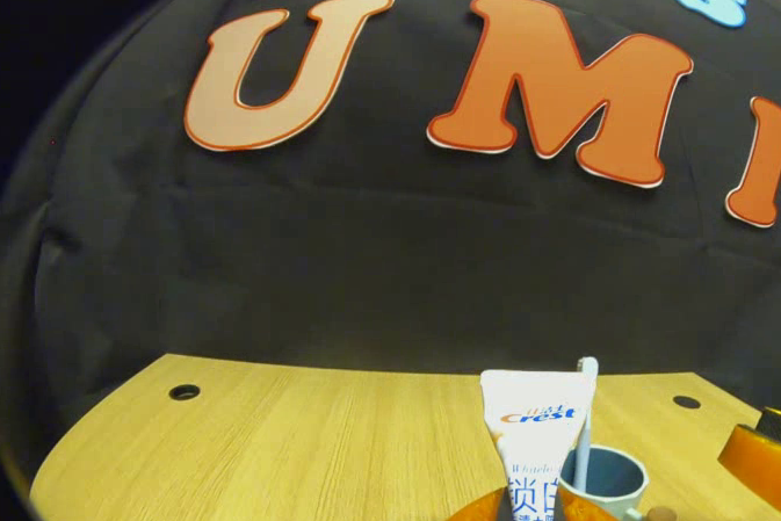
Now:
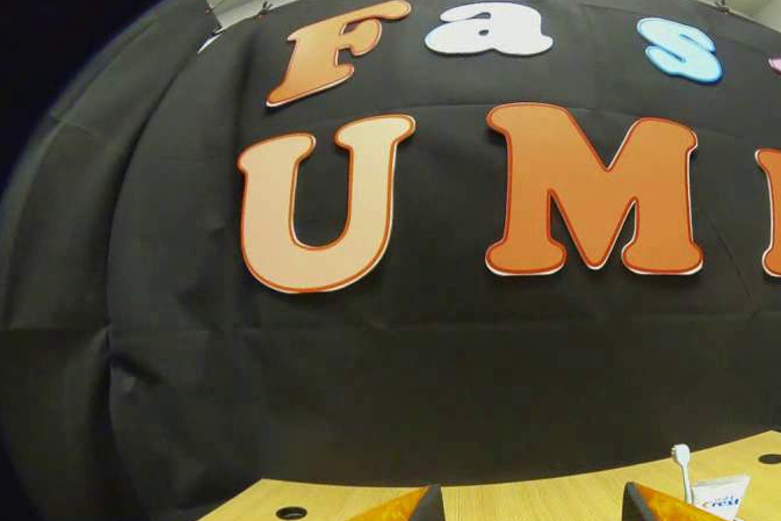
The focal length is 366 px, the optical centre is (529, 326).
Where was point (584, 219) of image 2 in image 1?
[545, 108]
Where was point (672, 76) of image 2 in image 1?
[689, 10]
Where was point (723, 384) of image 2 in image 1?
[650, 310]
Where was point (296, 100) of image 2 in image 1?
out of view
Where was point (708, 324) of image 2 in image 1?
[650, 244]
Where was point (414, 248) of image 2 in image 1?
[356, 114]
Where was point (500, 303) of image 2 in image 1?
[436, 178]
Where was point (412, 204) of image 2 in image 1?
[367, 74]
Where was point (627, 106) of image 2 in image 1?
[628, 21]
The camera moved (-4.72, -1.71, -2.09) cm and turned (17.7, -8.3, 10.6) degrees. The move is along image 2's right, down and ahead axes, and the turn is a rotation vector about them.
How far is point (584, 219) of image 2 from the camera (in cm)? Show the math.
Match in image 1: (545, 108)
Lens distortion: too large to triangulate
Depth by eye ~ 55.6 cm
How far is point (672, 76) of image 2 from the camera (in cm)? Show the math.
Match in image 1: (689, 10)
Lens distortion: too large to triangulate
Depth by eye ~ 54.7 cm
